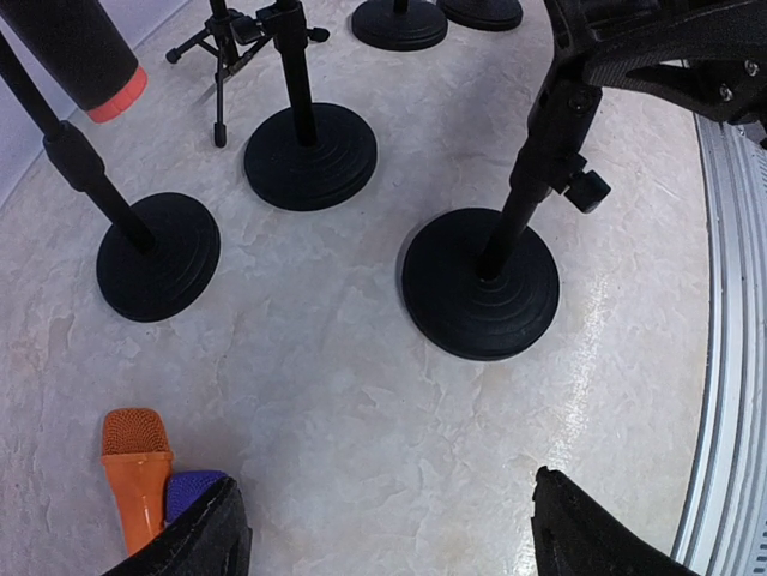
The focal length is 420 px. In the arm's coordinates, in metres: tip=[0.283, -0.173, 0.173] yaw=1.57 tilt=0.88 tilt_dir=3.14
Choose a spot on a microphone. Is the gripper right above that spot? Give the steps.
Microphone: at (78, 45)
Spot straight below the gripper: (389, 480)
Error right in the image ≈ -0.115 m
Error up in the image ≈ 0.140 m
Image right, in the arm's axes = (cos(yaw), sin(yaw)) = (cos(1.57), sin(1.57)) = (0.001, 1.000)
Image up, in the arm's axes = (-sin(yaw), cos(yaw)) = (-1.000, 0.001)
Move = error right × image right + error up × image up = -0.115 × (0.001, 1.000) + 0.140 × (-1.000, 0.001) = (-0.140, -0.115) m
Goal = tip + move = (0.283, -0.173) + (-0.140, -0.115) = (0.143, -0.288) m
Distance to move = √((-0.140)² + (-0.115)²) = 0.181 m
Lined up (within 0.02 m)? 0.181 ≥ 0.02, so no
